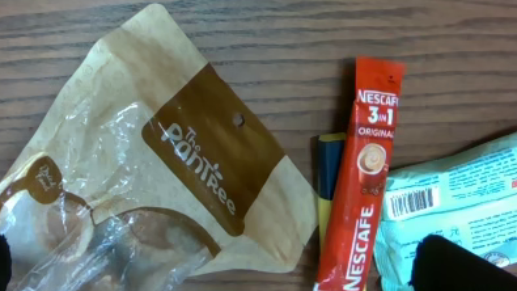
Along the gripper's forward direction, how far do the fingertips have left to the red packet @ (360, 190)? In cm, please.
11.3 cm.

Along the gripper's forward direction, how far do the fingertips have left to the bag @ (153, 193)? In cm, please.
9.7 cm.

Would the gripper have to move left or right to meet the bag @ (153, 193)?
Left.

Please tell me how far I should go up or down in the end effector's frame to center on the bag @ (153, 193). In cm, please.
Down: 5.6 cm.

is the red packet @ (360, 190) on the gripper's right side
Yes.

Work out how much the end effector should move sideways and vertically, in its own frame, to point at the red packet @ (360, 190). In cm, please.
Right: 7.8 cm; down: 6.6 cm.

